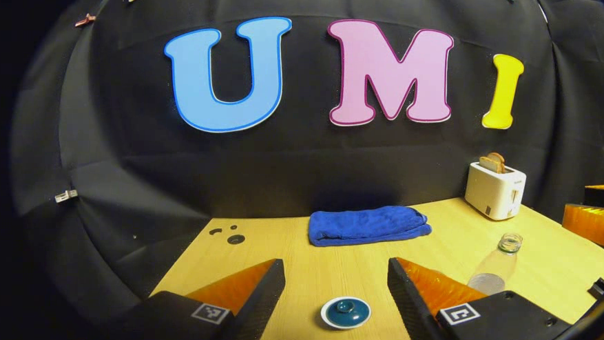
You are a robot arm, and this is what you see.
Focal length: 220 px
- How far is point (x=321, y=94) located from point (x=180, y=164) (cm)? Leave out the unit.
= 46.7
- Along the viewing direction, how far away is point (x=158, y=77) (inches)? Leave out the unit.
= 17.9
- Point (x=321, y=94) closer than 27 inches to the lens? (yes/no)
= Yes.
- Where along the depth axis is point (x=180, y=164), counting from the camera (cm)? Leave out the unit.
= 59.2
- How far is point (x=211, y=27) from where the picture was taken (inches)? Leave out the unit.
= 16.2
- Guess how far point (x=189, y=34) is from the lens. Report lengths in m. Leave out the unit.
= 0.412
